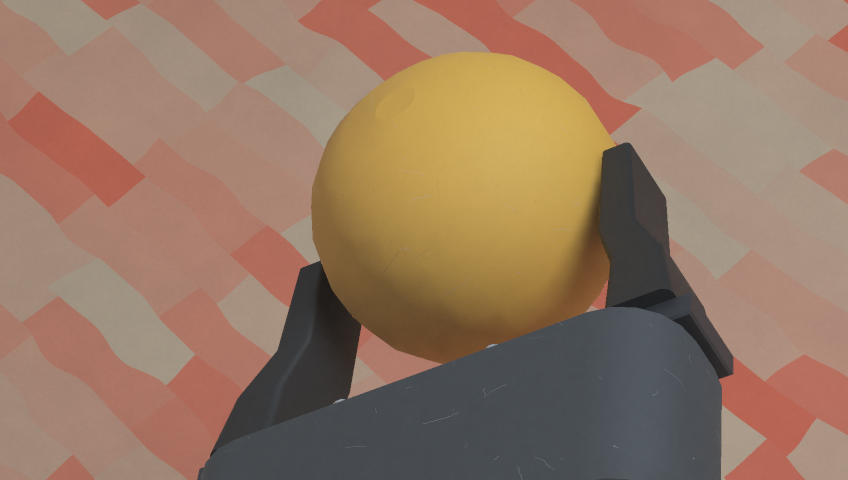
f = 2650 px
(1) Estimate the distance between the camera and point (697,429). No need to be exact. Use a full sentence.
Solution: Relative to the camera, point (697,429) sits at a depth of 48 centimeters.
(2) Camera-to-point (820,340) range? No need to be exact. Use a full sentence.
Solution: From the viewpoint of this photo, point (820,340) is 78 centimeters away.
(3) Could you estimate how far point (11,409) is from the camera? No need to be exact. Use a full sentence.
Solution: From the viewpoint of this photo, point (11,409) is 79 centimeters away.
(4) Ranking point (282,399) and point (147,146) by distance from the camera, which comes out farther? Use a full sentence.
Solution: Comparing point (147,146) and point (282,399), the more distant object is point (147,146).
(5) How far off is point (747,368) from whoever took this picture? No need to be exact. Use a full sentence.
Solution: The camera sees point (747,368) at a depth of 78 centimeters.
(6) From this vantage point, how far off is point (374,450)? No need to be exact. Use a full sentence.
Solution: Along the camera's viewing axis, point (374,450) is 49 centimeters out.
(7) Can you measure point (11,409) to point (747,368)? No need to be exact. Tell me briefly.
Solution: Straight-line distance, point (11,409) to point (747,368): 22 centimeters.
